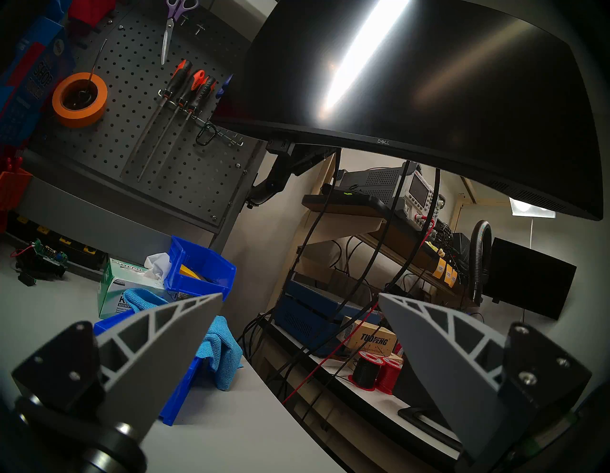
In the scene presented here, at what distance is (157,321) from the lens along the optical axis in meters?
0.075

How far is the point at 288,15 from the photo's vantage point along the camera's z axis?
1.294 feet

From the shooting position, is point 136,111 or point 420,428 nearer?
point 420,428

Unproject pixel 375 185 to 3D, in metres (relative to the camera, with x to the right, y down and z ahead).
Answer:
(0.227, -0.150, 0.698)

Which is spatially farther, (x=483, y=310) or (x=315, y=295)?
(x=483, y=310)

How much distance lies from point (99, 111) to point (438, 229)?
3.346 feet

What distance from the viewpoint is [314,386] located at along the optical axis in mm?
496

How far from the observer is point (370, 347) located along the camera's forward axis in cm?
53.3

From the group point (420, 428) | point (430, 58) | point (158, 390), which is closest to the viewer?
point (158, 390)

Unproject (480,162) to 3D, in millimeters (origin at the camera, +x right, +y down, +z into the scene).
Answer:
(206, -82, 238)

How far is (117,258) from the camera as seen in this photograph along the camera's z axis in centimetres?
44.8

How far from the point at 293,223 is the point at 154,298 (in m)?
0.625

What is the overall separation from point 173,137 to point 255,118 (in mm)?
268

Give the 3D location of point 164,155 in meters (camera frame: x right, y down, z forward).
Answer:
(-0.310, -0.180, 0.495)

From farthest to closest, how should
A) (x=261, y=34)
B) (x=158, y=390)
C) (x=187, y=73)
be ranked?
(x=187, y=73)
(x=261, y=34)
(x=158, y=390)

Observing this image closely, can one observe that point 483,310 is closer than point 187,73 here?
No

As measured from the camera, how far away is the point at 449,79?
26.5 cm

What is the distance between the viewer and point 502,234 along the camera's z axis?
5.126ft

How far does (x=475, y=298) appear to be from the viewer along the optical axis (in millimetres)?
778

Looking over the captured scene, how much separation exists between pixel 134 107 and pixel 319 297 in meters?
0.633

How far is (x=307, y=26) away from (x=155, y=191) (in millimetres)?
461

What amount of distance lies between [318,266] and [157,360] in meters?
0.861

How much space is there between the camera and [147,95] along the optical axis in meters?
0.460
